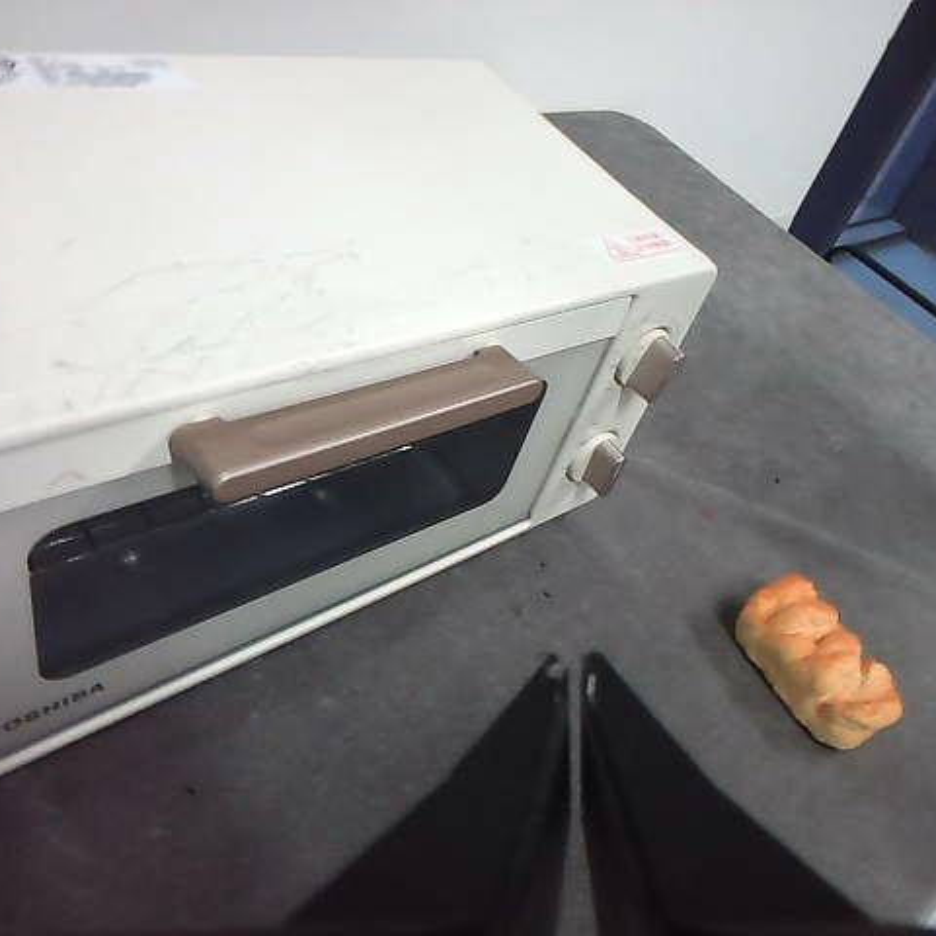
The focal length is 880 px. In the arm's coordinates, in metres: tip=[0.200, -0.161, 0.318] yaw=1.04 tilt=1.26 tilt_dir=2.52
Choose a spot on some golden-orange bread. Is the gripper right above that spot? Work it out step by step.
Golden-orange bread: pixel (819, 658)
Going straight down, the gripper lands: below the picture
Gap right in the picture ≈ 0.218 m
Gap up in the picture ≈ 0.249 m
Picture right, in the arm's axes = (cos(yaw), sin(yaw)) = (cos(1.04), sin(1.04)) = (0.506, 0.862)
Picture up, in the arm's axes = (-sin(yaw), cos(yaw)) = (-0.862, 0.506)
Move = gap right × picture right + gap up × picture up = 0.218 × (0.506, 0.862) + 0.249 × (-0.862, 0.506) = (-0.104, 0.314) m
Goal = tip + move = (0.200, -0.161) + (-0.104, 0.314) = (0.096, 0.153) m
Length of the move = √((-0.104)² + 0.314²) = 0.331 m
Lined up (within 0.02 m)? 0.331 ≥ 0.02, so no
